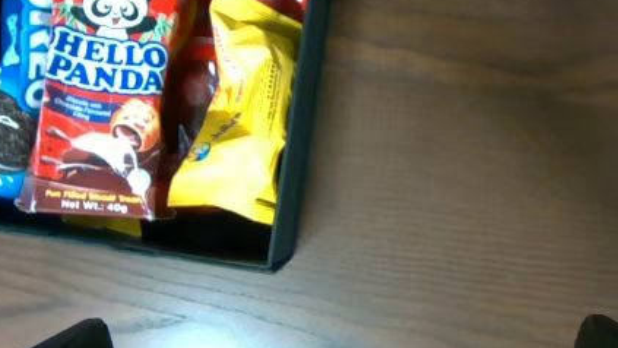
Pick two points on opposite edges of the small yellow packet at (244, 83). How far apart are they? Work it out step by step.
Physical size ≈ 11.0 cm
Edges: (221, 209), (260, 2)
Apparent size = sqrt((260 - 221)^2 + (209 - 2)^2) = 211 px
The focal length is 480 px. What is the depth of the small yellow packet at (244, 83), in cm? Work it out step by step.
Distance = focal length * physical size / apparent size = 480 * 11.0 / 211 = 25.0 cm
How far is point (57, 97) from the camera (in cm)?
22.5
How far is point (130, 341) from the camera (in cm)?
31.5
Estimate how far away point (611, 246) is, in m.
0.31
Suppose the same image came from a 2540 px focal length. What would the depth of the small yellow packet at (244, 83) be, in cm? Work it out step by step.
Distance = focal length * physical size / apparent size = 2540 * 11.0 / 211 = 132.4 cm
